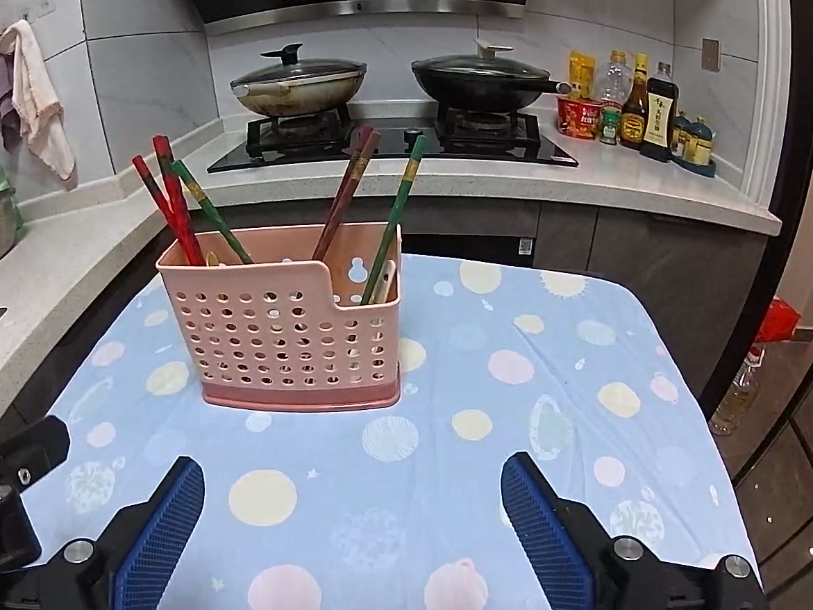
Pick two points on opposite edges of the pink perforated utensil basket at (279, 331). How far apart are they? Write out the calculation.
Real span: about 15.7 cm
Edges: (277, 227), (285, 410)
Span in pixels = sqrt((285 - 277)^2 + (410 - 227)^2) = 183 px
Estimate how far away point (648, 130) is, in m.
0.80
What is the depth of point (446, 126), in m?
0.89
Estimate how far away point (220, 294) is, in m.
0.31
